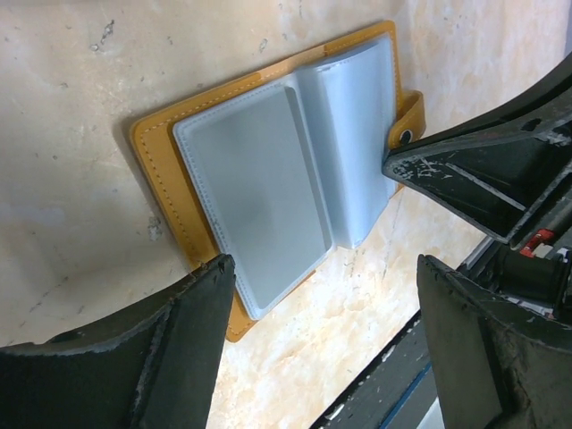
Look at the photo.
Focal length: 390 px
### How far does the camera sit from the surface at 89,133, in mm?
126 mm.

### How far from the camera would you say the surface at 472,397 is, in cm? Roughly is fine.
9 cm.

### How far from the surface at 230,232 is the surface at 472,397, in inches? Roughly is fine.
4 in.

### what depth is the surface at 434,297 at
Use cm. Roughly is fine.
12 cm.

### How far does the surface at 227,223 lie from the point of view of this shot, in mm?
158 mm.

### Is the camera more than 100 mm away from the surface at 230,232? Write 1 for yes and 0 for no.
1

